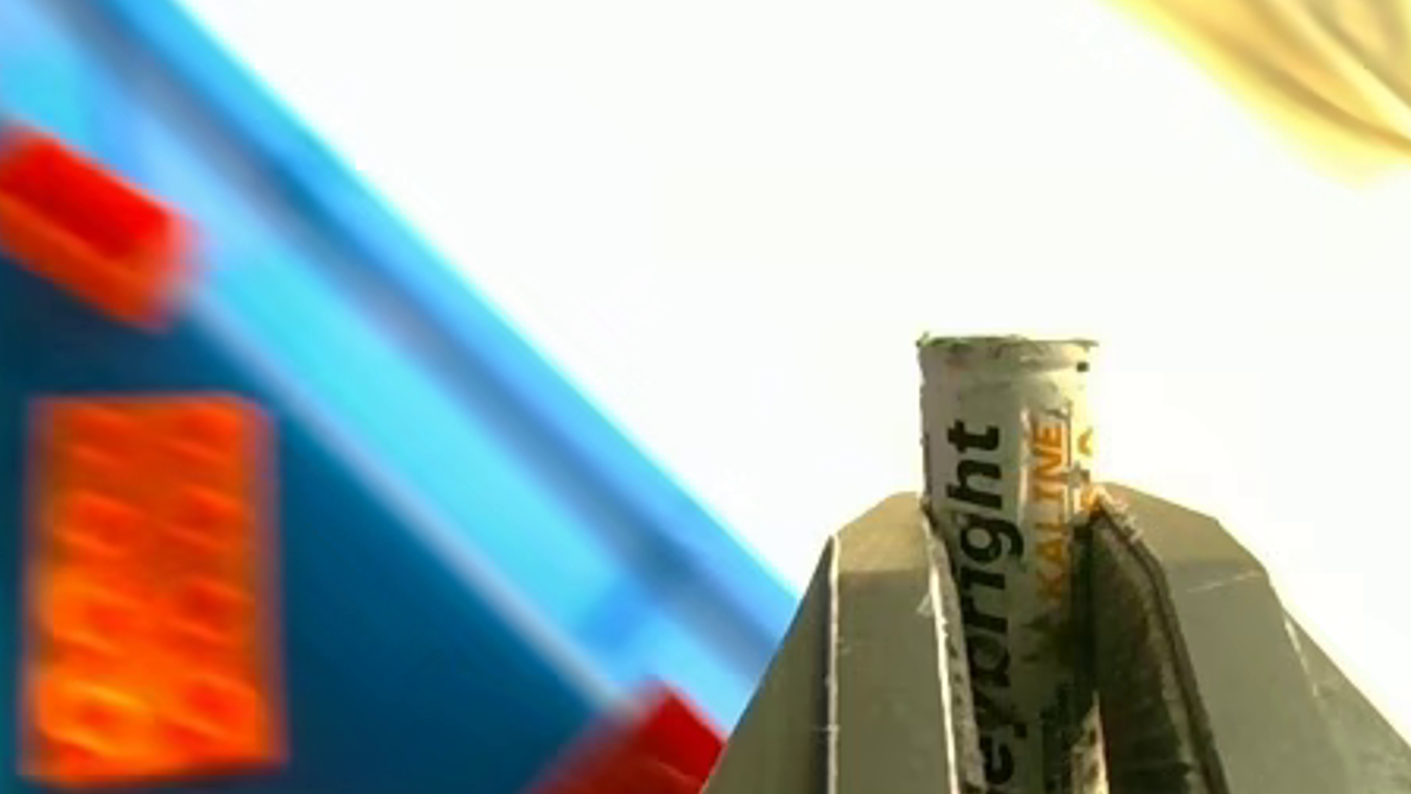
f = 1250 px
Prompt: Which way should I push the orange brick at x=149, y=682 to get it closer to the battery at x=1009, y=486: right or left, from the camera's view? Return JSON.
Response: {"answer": "right"}

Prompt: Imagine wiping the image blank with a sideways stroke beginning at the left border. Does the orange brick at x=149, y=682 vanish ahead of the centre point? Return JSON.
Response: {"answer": "yes"}

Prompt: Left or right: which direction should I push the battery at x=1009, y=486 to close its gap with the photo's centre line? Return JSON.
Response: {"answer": "left"}

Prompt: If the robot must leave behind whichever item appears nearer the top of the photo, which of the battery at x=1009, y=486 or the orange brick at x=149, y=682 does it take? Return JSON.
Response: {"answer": "the orange brick"}

